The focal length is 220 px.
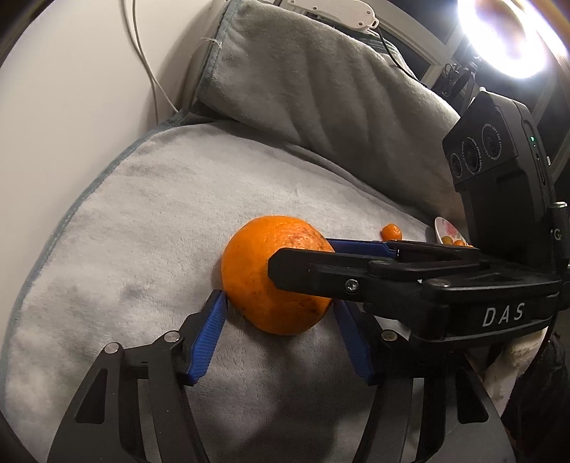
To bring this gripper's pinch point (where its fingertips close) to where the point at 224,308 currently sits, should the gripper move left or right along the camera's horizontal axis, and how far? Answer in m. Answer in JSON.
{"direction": "left", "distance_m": 0.030}

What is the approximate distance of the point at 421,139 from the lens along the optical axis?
24.5 centimetres

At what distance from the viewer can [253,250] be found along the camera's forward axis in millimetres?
109

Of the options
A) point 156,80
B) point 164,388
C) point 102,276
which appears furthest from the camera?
point 156,80

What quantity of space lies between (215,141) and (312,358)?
24.5cm

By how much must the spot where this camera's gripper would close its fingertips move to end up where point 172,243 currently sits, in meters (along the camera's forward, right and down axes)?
(0.008, -0.075, -0.031)

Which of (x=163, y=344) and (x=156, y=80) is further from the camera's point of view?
(x=156, y=80)

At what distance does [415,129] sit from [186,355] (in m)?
0.341

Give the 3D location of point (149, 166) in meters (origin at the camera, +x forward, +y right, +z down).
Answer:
(0.172, -0.123, -0.067)

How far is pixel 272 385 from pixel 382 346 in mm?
70

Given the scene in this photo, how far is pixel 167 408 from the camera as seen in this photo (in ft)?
0.134

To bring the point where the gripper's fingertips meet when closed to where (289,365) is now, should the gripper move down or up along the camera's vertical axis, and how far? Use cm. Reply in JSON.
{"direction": "down", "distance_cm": 4.2}

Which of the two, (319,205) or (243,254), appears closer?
(243,254)

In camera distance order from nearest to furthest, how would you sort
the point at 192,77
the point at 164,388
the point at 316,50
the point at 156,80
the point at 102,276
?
the point at 164,388, the point at 102,276, the point at 156,80, the point at 316,50, the point at 192,77

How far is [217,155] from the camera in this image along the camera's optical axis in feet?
0.730

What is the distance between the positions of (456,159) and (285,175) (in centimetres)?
18.2

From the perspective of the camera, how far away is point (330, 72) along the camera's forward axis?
0.695 ft

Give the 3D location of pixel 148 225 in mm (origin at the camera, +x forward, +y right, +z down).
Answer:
(138, -96, -9)

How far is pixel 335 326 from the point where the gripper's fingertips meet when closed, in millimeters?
54

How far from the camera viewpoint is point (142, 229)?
13.4 centimetres

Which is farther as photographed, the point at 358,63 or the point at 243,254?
the point at 358,63

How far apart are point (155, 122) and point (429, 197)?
432 mm

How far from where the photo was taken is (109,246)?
0.114 m

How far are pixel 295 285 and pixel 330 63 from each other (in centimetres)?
26.5

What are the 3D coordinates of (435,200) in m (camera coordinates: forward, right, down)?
(0.313, 0.273, -0.064)

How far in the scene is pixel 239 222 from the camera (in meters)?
0.176

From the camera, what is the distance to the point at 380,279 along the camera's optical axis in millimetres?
69
